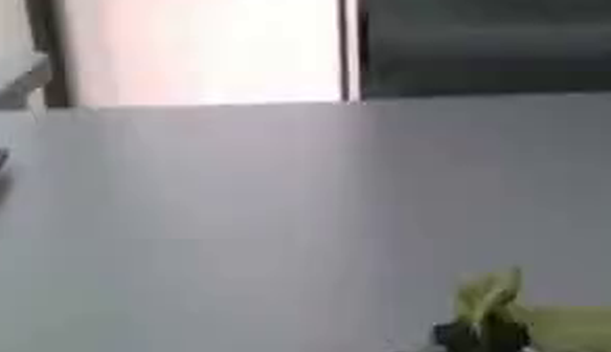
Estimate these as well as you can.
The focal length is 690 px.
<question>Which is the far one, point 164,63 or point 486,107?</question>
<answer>Point 164,63</answer>
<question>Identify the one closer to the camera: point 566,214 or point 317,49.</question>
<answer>Point 566,214</answer>
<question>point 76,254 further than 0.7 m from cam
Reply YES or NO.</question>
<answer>NO</answer>
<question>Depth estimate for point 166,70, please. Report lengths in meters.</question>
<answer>~1.78 m</answer>
